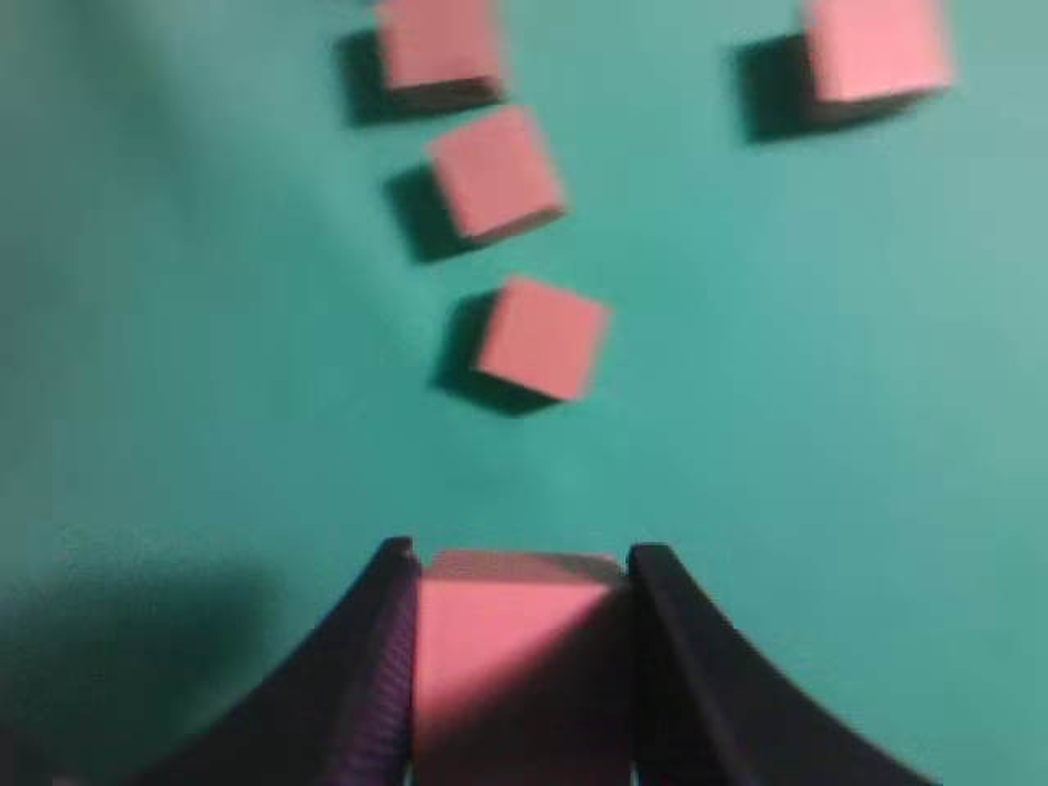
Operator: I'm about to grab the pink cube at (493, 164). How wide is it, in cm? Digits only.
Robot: 3.3
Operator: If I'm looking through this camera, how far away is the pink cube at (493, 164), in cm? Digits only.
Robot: 24.0
